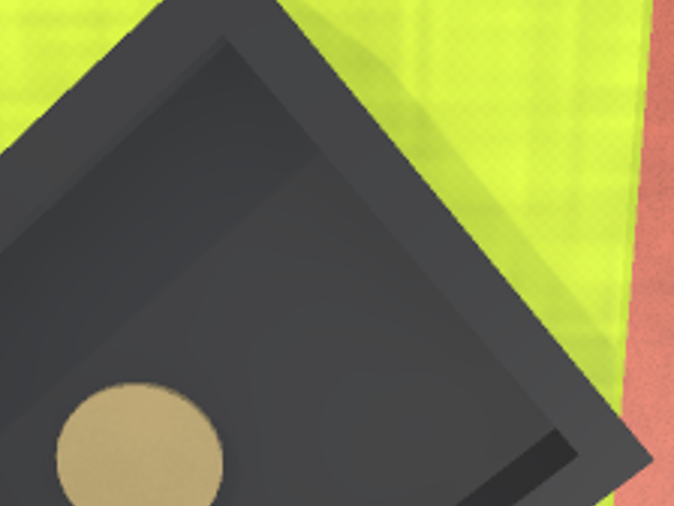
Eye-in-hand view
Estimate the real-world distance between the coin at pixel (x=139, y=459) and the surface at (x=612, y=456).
~2.7 inches

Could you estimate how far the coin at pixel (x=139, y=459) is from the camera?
~5.6 inches

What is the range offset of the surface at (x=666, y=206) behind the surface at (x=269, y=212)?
~37.2 inches

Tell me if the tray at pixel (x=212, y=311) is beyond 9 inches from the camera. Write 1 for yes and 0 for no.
0

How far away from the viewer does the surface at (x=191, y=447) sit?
~5.6 inches

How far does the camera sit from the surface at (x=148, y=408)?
~5.6 inches

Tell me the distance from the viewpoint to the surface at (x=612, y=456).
~5.2 inches

